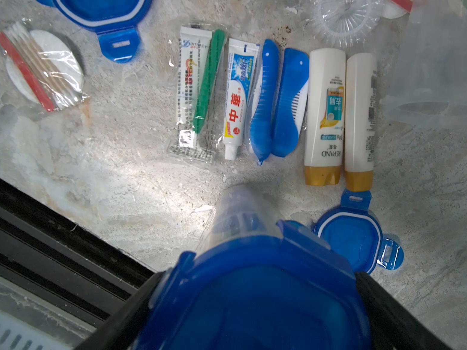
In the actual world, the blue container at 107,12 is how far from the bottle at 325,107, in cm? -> 21 cm
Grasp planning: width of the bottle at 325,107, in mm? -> 37 mm
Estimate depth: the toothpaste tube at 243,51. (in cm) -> 20 cm
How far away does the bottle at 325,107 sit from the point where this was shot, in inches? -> 8 in
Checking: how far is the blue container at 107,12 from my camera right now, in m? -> 0.18 m
